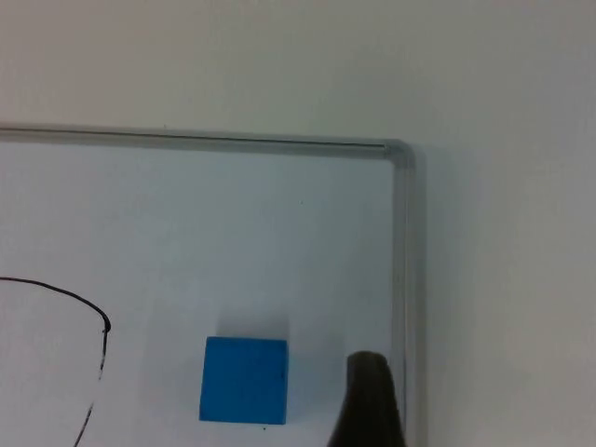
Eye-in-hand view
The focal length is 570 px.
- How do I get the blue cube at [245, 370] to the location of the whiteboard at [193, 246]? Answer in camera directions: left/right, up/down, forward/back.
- Left 46 mm, up 74 mm and forward 80 mm.
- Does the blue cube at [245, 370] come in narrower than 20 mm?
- No.
